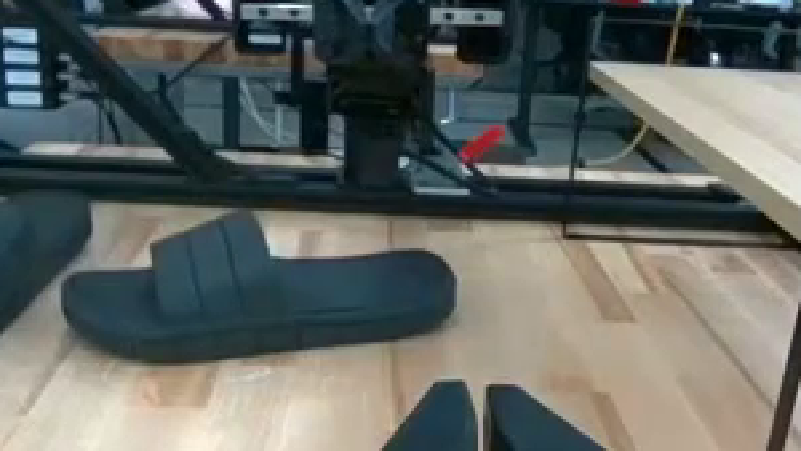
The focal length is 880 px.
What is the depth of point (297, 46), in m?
0.58
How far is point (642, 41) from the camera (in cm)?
441.7
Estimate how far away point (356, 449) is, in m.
0.43
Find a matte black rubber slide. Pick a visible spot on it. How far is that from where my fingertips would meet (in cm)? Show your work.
Where the fingertips would meet: at (500, 415), depth ≈ 10.9 cm
Matte black rubber slide: at (225, 302), depth ≈ 49.1 cm
Ahead = object depth - fingertip depth = 49.1 - 10.9 = 38.2 cm
Right of the fingertips ≈ -11.8 cm
Down from the fingertips ≈ 0.2 cm
Distance = √(ahead² + right² + down²) = √(38.2² + (-11.8)² + 0.2²) = 40.0 cm
